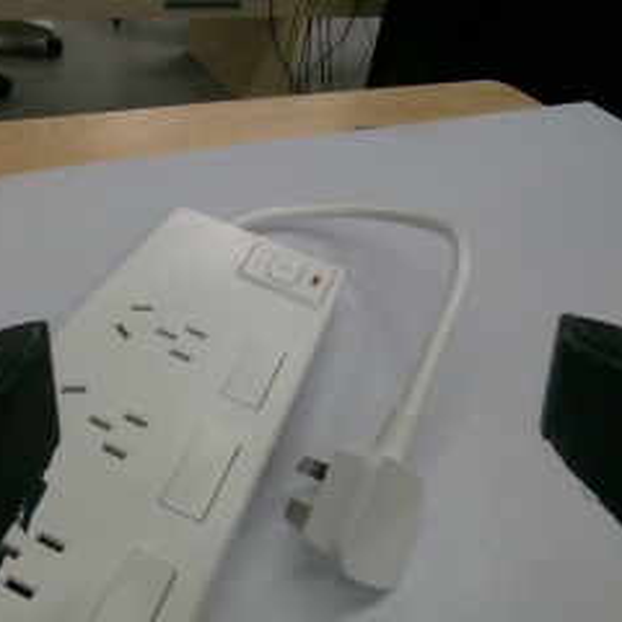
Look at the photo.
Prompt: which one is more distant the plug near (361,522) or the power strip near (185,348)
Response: power strip

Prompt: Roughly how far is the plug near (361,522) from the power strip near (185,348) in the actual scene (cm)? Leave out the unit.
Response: 8.5

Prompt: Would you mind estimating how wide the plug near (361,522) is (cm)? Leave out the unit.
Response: 4.2

